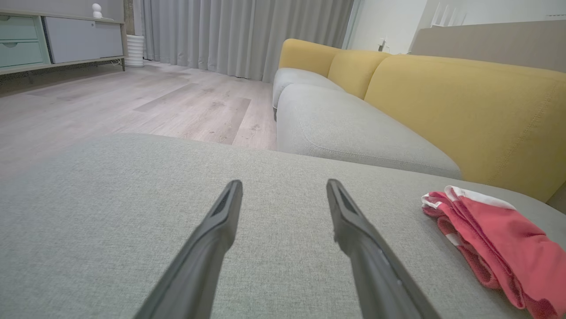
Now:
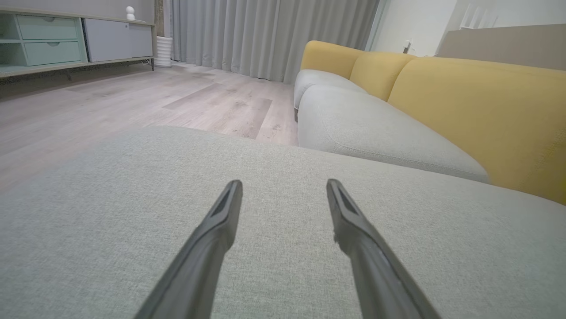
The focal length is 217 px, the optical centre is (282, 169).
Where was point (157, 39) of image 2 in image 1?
[127, 37]
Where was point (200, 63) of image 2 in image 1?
[175, 62]
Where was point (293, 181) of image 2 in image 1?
[262, 191]
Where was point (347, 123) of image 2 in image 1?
[323, 123]
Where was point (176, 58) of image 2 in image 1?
[149, 57]
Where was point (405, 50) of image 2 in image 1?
[380, 48]
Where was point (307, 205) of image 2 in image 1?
[275, 217]
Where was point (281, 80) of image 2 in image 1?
[260, 79]
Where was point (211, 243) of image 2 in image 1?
on the gripper
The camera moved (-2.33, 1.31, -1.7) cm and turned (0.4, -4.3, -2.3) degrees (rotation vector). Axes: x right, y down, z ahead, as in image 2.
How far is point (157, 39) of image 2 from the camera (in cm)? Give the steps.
Match in image 1: (127, 37)
Lens distortion: too large to triangulate
Estimated depth: about 259.2 cm
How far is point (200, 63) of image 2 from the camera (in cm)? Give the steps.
Match in image 1: (175, 62)
Lens distortion: small
Without the rotation = (175, 62) rotated by (-0.4, 4.3, 2.3) degrees = (199, 64)
Parallax in x = 199 - 200 = -1 px, too small to triangulate
Estimated depth: about 351.3 cm
